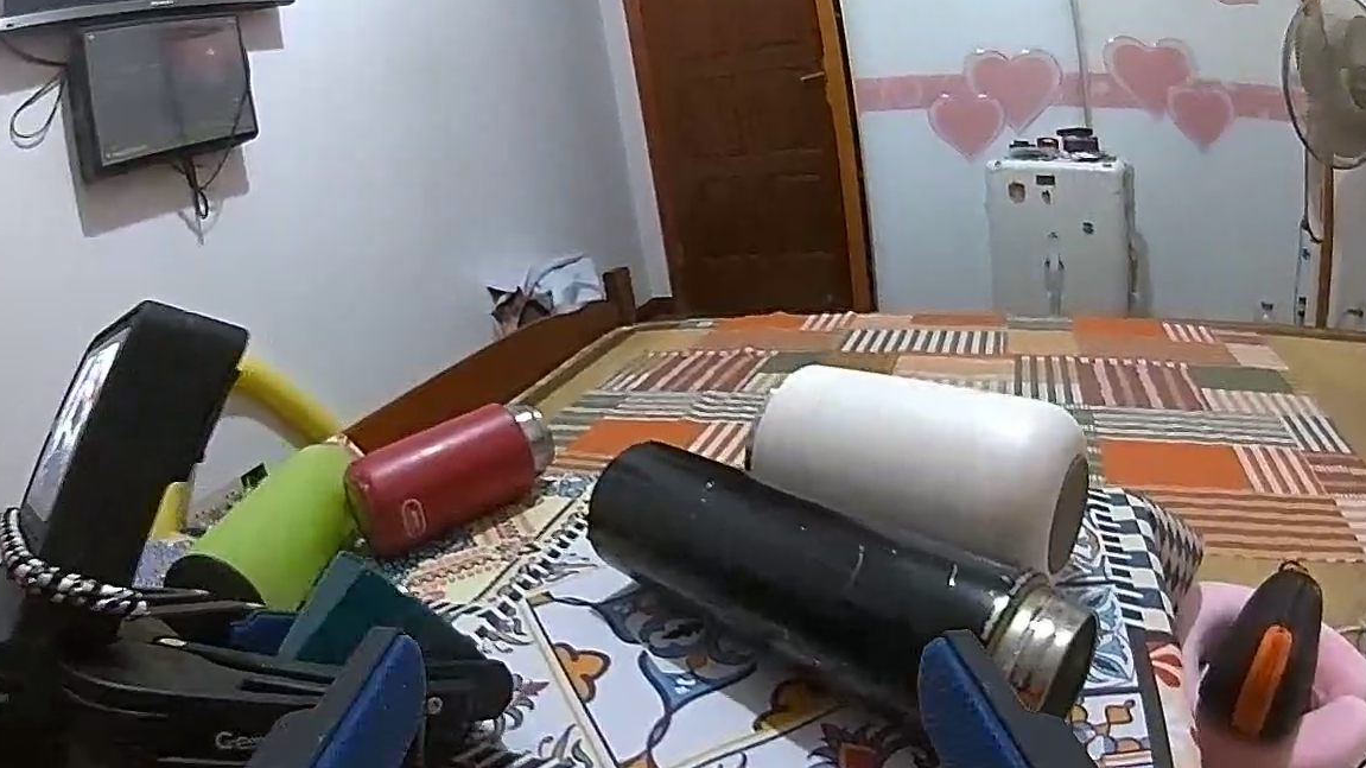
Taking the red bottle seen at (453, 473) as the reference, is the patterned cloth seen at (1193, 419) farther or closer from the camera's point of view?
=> farther
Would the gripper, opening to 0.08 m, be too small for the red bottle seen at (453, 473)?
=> Nope.
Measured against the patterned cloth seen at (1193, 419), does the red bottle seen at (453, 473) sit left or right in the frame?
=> left
